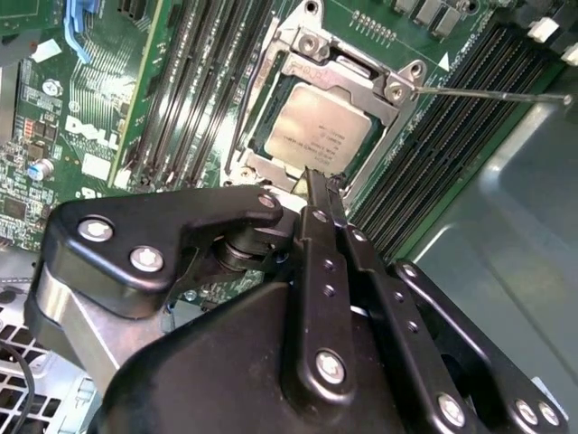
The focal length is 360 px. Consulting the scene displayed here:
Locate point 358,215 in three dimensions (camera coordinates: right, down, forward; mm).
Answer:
(40, 0, 205)

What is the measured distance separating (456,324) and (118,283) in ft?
0.291

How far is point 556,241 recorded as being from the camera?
145 mm

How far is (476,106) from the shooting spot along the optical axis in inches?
6.84

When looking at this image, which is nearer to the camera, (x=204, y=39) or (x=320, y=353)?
(x=320, y=353)

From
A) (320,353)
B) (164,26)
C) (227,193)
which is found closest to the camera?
(320,353)

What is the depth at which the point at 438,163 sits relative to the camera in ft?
0.612

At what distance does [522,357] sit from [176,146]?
6.99 inches

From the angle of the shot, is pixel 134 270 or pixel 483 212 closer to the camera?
pixel 134 270

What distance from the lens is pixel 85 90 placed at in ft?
0.546

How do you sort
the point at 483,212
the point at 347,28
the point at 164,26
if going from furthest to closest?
the point at 483,212 → the point at 347,28 → the point at 164,26

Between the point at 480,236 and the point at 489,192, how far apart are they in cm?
2.5

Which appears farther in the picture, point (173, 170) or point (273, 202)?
point (173, 170)

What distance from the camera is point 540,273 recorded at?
145mm

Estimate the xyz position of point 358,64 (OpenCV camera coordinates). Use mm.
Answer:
(32, -68, 160)

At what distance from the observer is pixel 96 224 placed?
0.233ft

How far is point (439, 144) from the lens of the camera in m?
0.182

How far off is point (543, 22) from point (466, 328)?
0.126 metres

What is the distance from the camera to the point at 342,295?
8.4 centimetres

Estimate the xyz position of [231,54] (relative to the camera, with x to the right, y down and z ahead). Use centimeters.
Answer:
(-2.5, -7.1, 15.9)

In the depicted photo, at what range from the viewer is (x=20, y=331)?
9.34 inches

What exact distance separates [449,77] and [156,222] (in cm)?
15.3

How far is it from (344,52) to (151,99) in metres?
0.089
